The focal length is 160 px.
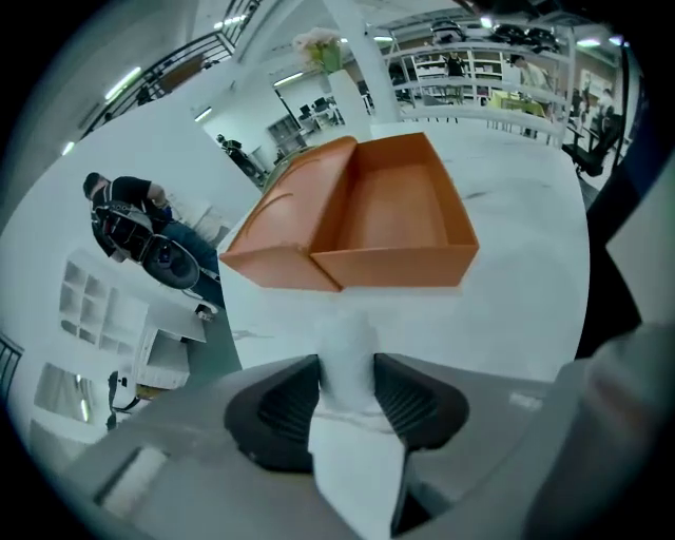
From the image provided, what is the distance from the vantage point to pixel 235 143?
255.2cm

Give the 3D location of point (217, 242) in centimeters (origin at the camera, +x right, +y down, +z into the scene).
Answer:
(-143.2, -38.7, 153.1)

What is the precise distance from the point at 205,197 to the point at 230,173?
1.331 ft

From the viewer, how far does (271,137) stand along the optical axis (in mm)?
3462

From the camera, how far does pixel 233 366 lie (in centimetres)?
115.1

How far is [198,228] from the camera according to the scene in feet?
3.863

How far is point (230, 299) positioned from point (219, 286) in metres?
1.356

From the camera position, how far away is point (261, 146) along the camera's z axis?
3.398m

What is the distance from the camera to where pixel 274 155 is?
3781 mm

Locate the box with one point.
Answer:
[390, 216]

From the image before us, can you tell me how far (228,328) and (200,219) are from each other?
110.4 centimetres

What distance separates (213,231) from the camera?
1.291 metres

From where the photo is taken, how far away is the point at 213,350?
133.5 centimetres

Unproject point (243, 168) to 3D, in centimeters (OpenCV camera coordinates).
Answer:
(-236.3, -255.0, 298.7)
